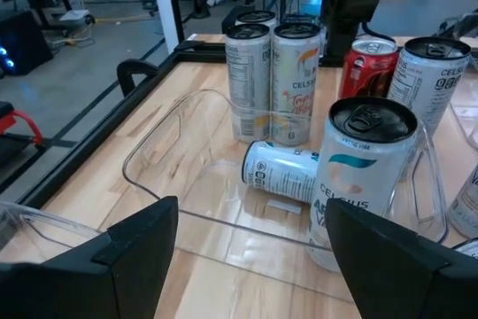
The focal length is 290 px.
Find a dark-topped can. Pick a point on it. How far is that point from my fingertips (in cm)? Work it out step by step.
Where the fingertips would meet: pixel (253, 212), depth ≈ 11.0 cm
Dark-topped can: pixel (370, 125), depth ≈ 18.2 cm
Ahead = object depth − fingertip depth = 18.2 − 11.0 = 7.2 cm
Right of the fingertips ≈ 8.2 cm
Down from the fingertips ≈ -4.3 cm
Distance = √(ahead² + right² + down²) = √(7.2² + 8.2² + (-4.3)²) = 11.7 cm
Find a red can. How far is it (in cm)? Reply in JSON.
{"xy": [372, 57], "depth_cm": 35.1}
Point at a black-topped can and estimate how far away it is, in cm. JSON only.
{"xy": [262, 17], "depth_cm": 38.7}
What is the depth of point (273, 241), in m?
0.306
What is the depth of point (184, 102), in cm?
54.3
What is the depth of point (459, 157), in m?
0.370
